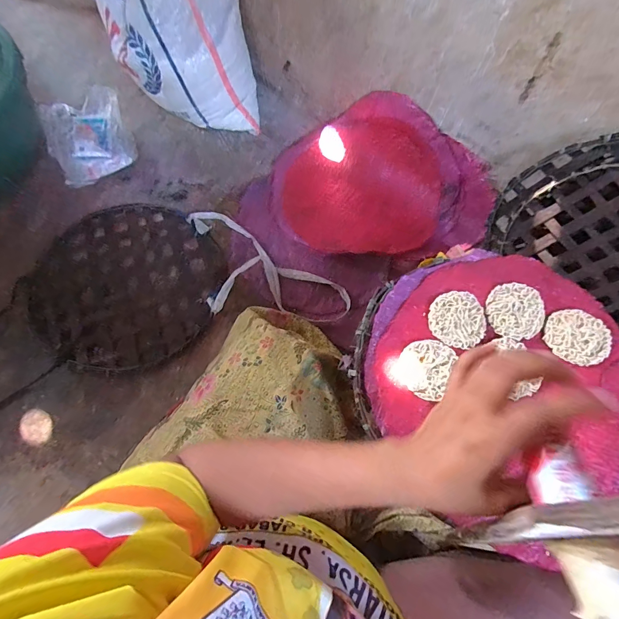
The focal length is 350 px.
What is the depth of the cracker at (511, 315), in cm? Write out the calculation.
Endpoints: (484, 311), (545, 311)
Real span ~ 8.2 cm
Apparent span = 545 - 484 = 61 px
Distance from the camera = focal length * real span / apparent span = 350 * 8.2 / 61 = 47.0 cm
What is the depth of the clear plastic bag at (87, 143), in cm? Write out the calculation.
Endpoints: (59, 103), (89, 185)
Real span ~ 19.3 cm
Apparent span = sqrt((89 - 59)**2 + (185 - 103)**2) = 87 px
Distance from the camera = focal length * real span / apparent span = 350 * 19.3 / 87 = 77.6 cm
